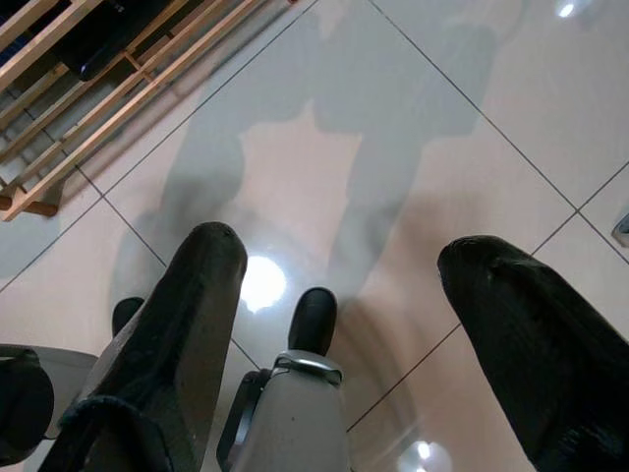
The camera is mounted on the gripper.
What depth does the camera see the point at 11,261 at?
0.697m
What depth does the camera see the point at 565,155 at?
0.657m
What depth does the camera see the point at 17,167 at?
0.690m
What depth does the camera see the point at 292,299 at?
0.663m
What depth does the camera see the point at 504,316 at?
0.075m
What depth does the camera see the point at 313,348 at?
0.604m
